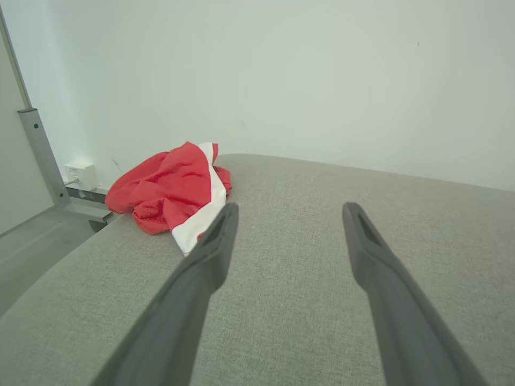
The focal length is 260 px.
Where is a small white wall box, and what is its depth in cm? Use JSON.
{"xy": [80, 172], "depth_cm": 84.3}
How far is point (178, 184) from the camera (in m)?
0.35
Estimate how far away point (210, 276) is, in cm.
8.2
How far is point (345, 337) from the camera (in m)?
0.22
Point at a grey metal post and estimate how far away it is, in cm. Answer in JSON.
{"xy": [43, 155], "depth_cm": 71.2}
